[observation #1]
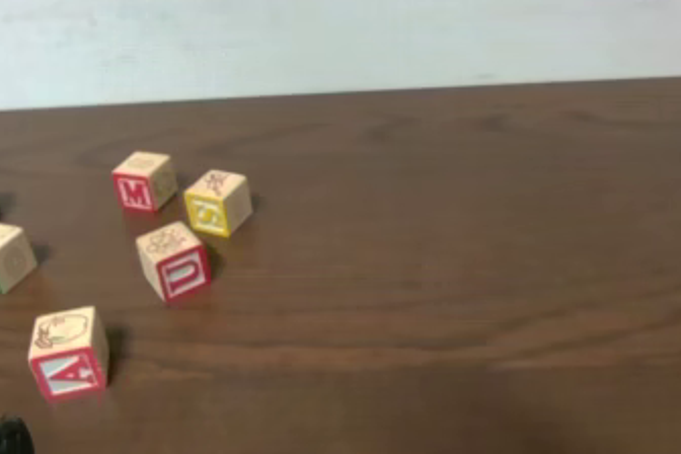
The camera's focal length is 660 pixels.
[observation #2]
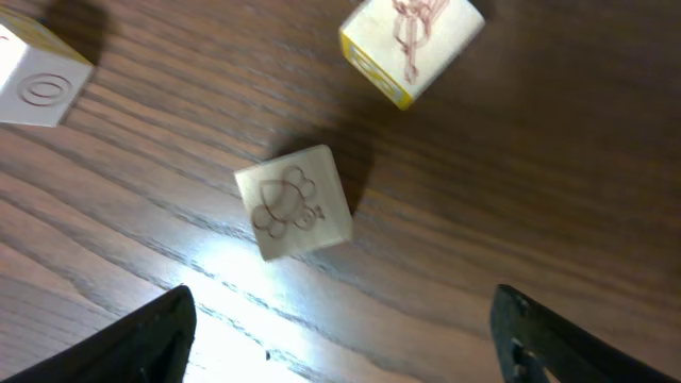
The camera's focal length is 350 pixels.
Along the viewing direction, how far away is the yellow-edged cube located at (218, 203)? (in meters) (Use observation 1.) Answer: around 0.415 meters
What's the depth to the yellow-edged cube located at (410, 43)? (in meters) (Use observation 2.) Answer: around 0.100 meters
